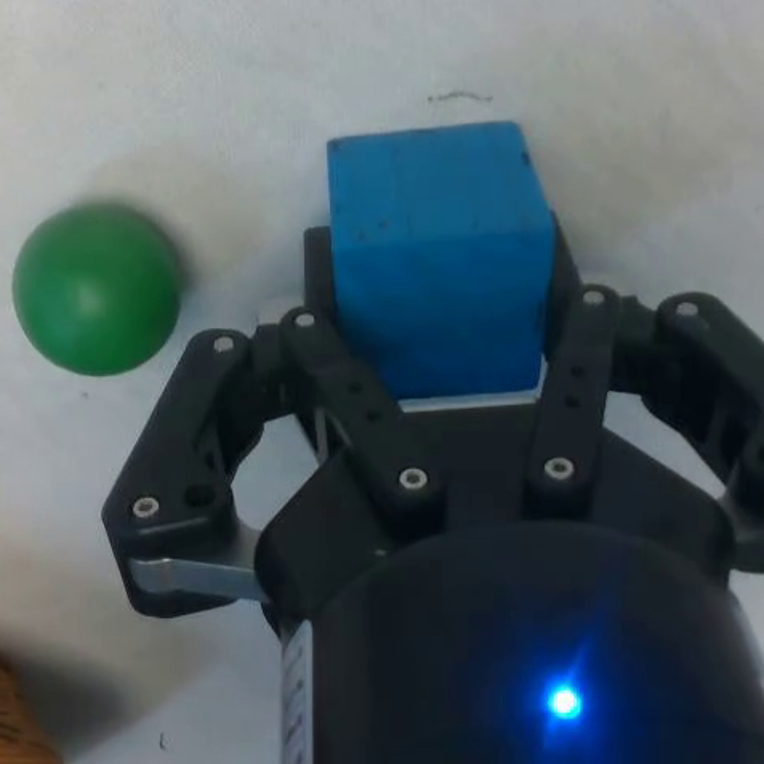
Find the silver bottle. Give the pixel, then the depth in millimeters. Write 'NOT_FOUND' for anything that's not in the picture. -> NOT_FOUND
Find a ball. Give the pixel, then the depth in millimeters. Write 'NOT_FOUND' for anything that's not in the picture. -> <96, 287>, 236 mm
